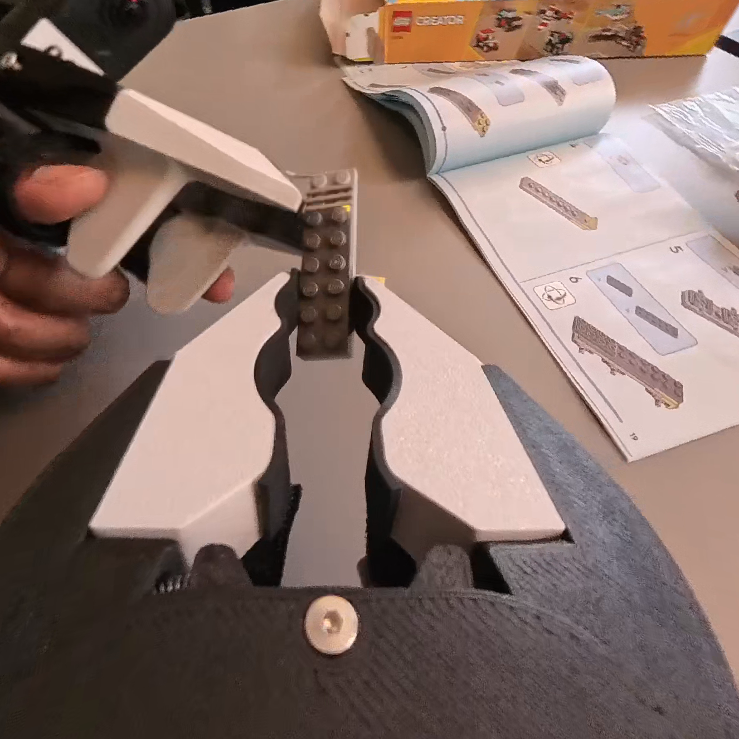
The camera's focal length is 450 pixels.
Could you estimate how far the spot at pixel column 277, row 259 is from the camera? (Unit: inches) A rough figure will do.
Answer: 10 inches
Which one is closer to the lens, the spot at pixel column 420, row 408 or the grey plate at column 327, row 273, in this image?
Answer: The spot at pixel column 420, row 408
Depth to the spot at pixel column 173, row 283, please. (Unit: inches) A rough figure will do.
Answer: 7 inches
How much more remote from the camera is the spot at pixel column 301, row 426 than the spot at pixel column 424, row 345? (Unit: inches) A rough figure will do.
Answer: 4 inches
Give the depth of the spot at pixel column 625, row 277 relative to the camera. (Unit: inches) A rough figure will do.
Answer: 10 inches
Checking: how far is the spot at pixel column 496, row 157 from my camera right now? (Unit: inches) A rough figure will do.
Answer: 11 inches
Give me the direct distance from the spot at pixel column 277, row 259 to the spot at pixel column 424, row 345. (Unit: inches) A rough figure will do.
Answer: 7 inches
